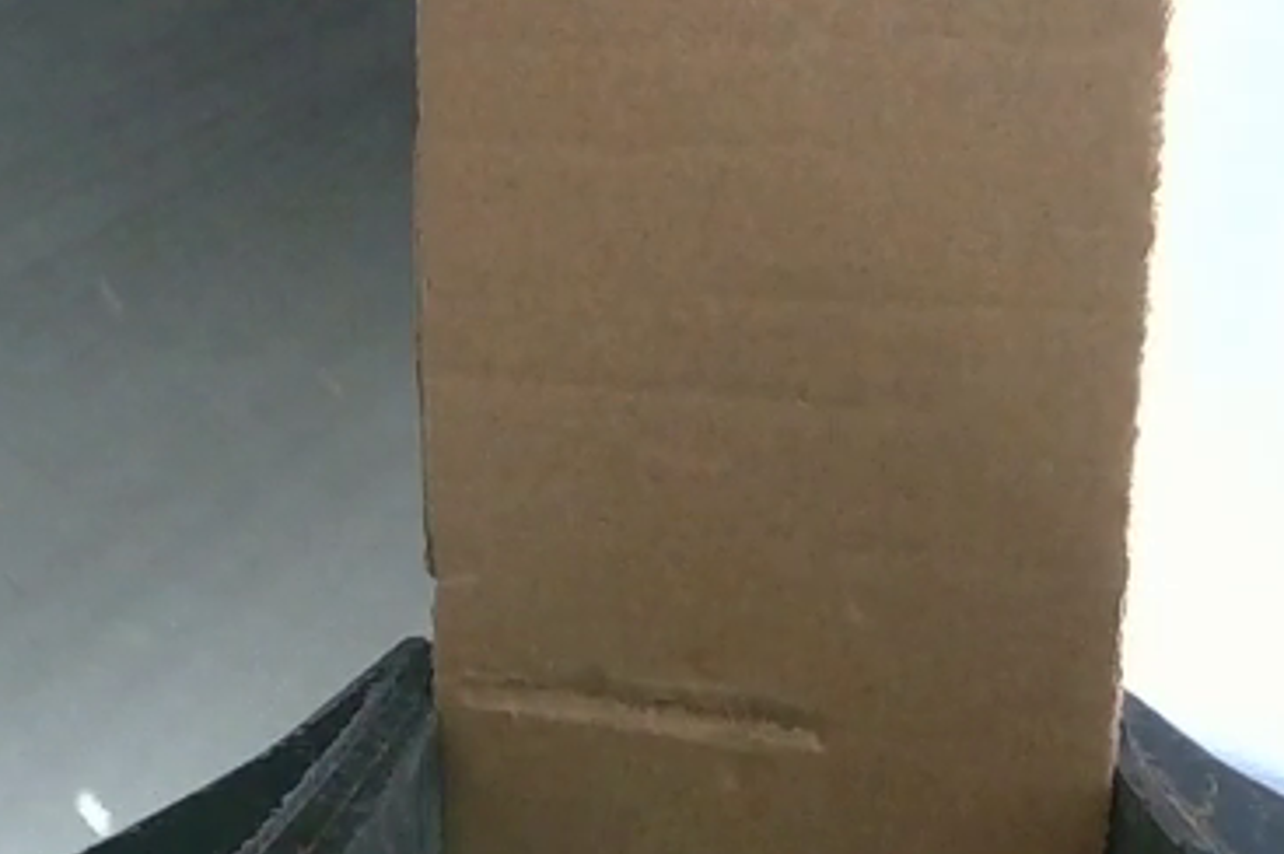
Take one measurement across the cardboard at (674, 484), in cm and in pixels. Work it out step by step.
Actual size ~ 5.4 cm
Endpoints: (428, 484), (1128, 484)
Size in the image = 1128 - 428 = 700 px
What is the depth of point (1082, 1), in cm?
9.0
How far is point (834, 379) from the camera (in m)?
0.10
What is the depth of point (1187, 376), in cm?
73.1
